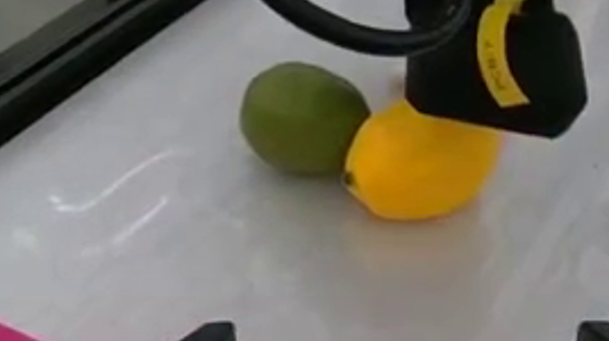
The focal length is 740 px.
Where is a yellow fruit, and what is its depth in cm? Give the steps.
Location: (419, 155)
Endpoints: (353, 145), (480, 188)
Apparent span = √((480 − 353)² + (188 − 145)²) = 134 px
True span ≈ 5.9 cm
Depth = focal length × true span / apparent span = 740 × 5.9 / 134 = 32.6 cm
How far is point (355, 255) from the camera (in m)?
0.321
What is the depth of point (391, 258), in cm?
32.0
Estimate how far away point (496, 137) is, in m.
0.320
